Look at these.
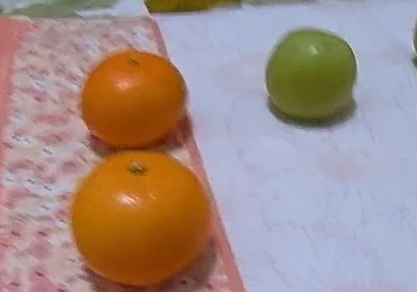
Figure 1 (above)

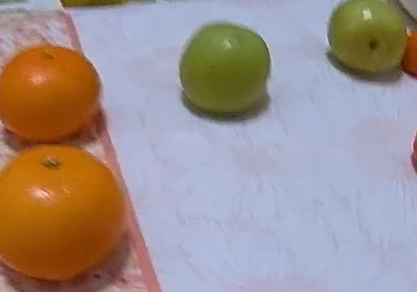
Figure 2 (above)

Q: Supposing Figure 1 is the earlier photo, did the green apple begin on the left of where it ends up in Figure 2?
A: No
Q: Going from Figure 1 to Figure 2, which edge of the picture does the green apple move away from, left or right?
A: Right
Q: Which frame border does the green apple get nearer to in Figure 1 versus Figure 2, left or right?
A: Right
